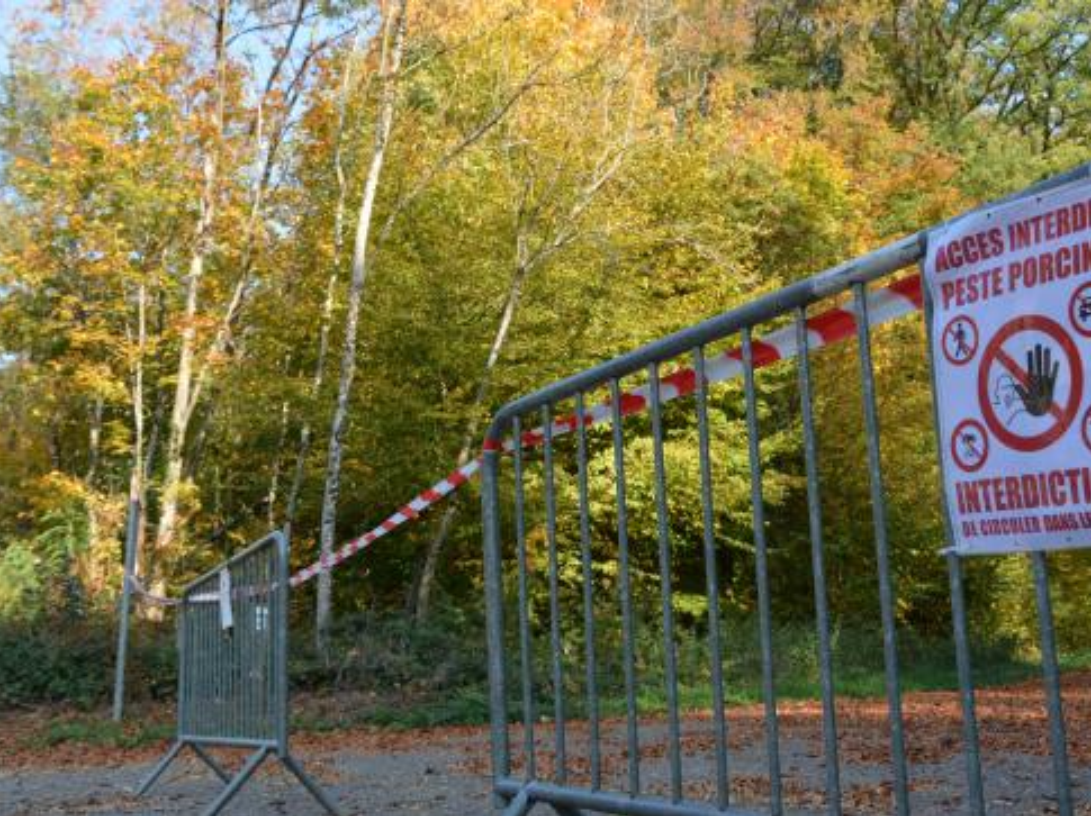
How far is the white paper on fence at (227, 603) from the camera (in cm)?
664.5
